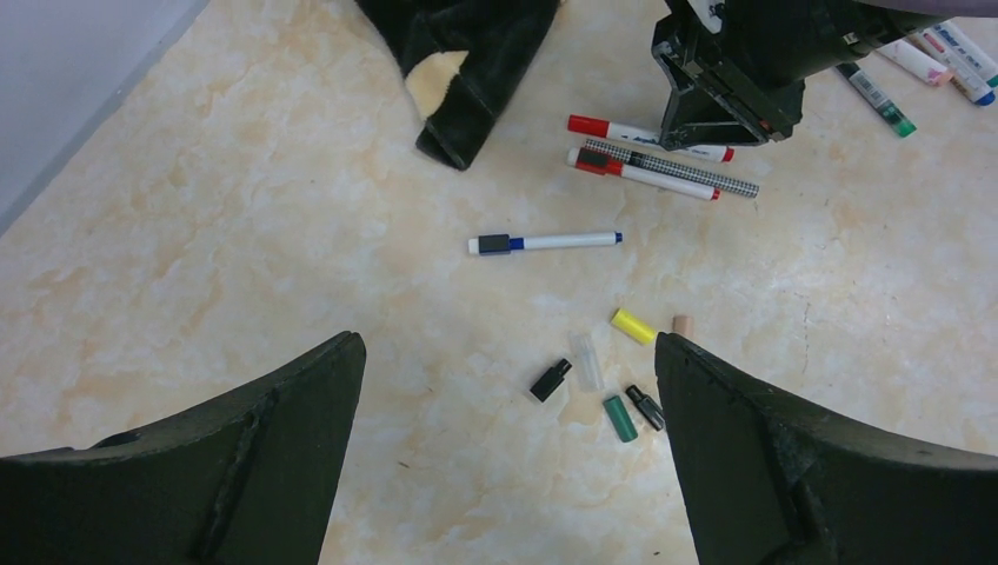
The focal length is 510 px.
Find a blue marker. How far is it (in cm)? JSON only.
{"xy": [497, 244], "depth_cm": 36.9}
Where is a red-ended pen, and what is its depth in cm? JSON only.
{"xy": [587, 159], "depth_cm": 37.4}
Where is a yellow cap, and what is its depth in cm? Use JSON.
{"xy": [625, 323], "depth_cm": 35.5}
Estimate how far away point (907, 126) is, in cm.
35.9
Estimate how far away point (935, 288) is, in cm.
34.8
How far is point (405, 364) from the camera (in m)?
0.37
